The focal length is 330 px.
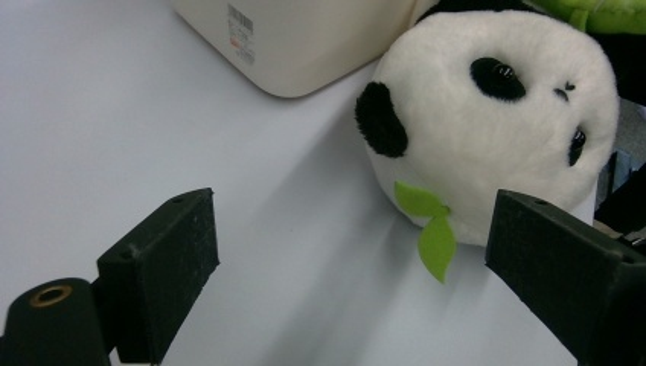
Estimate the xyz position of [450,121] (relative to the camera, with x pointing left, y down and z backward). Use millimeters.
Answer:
(-58, -27, -147)

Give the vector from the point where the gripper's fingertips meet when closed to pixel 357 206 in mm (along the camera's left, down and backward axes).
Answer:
(-13, 9, -104)

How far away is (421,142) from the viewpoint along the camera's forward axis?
154 mm

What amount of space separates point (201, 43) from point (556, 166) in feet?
0.857

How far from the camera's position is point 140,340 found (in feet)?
0.218

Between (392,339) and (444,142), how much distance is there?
10.8cm

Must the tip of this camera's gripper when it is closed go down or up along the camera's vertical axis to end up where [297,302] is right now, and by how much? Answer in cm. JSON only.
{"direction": "down", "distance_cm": 5.9}

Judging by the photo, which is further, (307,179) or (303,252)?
(307,179)

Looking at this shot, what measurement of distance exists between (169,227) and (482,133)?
5.07 inches

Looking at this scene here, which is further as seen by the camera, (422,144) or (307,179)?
(307,179)

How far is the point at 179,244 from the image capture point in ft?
0.257

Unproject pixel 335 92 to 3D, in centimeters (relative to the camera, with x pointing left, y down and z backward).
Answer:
(-1.2, -7.3, -26.8)

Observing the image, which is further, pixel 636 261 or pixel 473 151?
pixel 473 151

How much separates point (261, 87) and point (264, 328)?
16.5 cm

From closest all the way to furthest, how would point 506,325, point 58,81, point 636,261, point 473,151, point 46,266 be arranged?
point 636,261
point 473,151
point 46,266
point 506,325
point 58,81

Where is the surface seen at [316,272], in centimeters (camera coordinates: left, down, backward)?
(0.3, 5.1, -18.9)

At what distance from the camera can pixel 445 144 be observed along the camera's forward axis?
14.9 cm

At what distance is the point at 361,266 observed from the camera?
0.196 m

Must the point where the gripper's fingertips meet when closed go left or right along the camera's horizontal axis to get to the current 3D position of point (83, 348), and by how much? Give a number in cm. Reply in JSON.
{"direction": "left", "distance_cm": 4.6}

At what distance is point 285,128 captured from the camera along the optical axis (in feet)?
0.785

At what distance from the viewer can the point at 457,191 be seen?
0.155 m

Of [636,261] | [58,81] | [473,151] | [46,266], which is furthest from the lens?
[58,81]

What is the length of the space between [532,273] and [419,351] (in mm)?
116

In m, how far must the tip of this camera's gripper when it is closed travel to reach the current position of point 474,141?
0.069

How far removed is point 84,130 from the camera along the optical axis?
0.693 feet

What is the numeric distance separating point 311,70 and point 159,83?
0.113 m

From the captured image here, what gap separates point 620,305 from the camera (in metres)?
0.062
